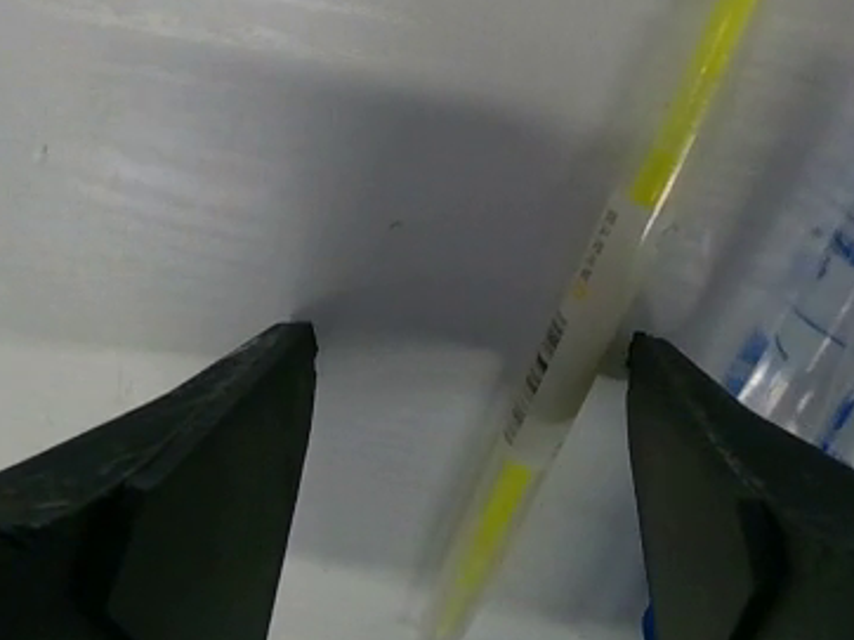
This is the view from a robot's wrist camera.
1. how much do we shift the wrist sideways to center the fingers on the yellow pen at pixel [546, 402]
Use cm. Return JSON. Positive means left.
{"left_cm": -1.3}
